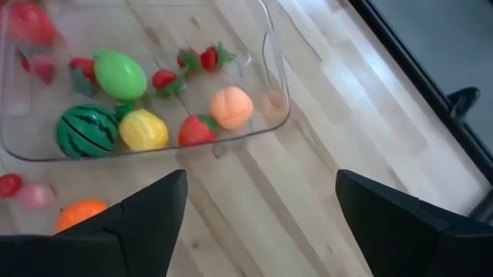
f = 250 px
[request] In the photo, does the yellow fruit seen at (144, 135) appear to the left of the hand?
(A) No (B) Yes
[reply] B
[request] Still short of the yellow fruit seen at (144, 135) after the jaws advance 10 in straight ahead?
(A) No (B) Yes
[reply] A
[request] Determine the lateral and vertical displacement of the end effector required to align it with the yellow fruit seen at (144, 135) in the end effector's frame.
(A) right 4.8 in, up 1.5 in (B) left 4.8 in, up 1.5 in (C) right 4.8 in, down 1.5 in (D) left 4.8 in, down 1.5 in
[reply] D
